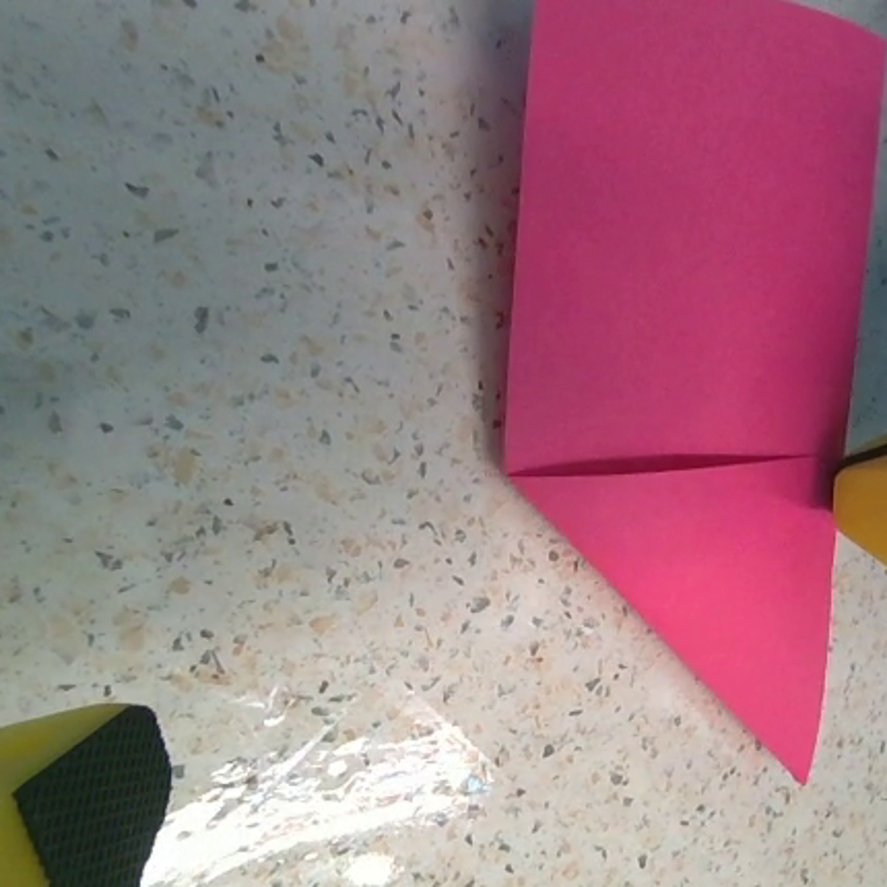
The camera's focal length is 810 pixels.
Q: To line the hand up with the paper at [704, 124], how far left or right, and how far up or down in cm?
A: right by 3.2 cm; up by 5.8 cm
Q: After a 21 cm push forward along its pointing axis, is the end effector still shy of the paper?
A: nope
